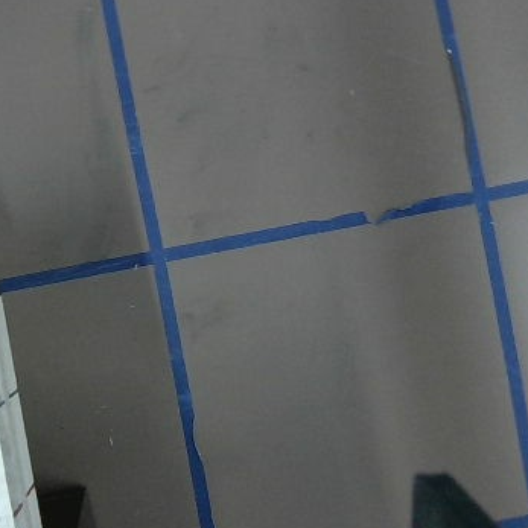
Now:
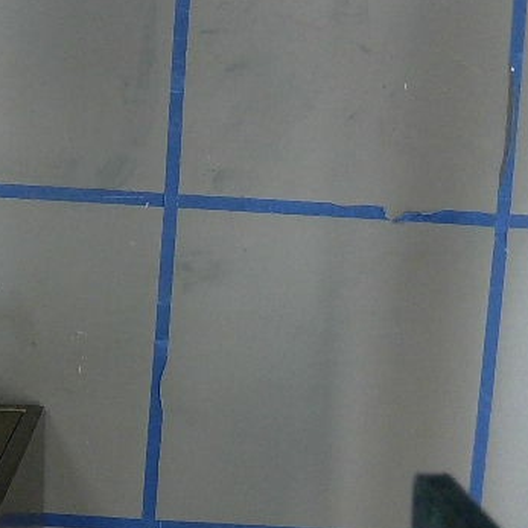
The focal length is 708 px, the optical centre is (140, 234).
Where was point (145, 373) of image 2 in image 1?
[175, 430]
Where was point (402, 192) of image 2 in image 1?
[377, 193]
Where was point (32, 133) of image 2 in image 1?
[10, 226]
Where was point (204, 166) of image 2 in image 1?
[182, 216]
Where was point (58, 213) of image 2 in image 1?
[53, 296]
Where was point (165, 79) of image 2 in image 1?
[123, 144]
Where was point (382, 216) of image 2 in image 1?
[364, 221]
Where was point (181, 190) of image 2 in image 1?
[165, 244]
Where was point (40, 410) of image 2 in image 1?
[82, 490]
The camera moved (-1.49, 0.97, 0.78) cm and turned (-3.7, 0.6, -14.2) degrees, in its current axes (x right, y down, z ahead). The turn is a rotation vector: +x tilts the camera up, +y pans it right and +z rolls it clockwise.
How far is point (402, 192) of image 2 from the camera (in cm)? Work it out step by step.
In image 1: (377, 193)
Lens distortion: small
With the camera's turn undone = (377, 193) rotated by (3.7, -0.6, 14.2) degrees = (378, 206)
Disparity in x = 378 - 402 = -24 px
Pixels from centre = 378 - 140 = 238 px
Depth = (focal length * move right - pixels from centre * move ahead) / disparity = (708 * (-1.49) - 238 * 0.78) / (-24) = (-1054.92 - 185.64) / (-24) = -1240.56 / (-24) = 51.7 cm
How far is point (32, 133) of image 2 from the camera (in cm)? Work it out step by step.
In image 1: (10, 226)
Lens distortion: small
With the camera's turn undone = (10, 226) rotated by (3.7, -0.6, 14.2) degrees = (13, 148)
Disparity in x = 13 - 32 = -19 px
Pixels from centre = 13 - 140 = -127 px
Depth = (focal length * move right - pixels from centre * move ahead) / disparity = (708 * (-1.49) - (-127) * 0.78) / (-19) = (-1054.92 - (-99.06)) / (-19) = -955.86 / (-19) = 50.3 cm
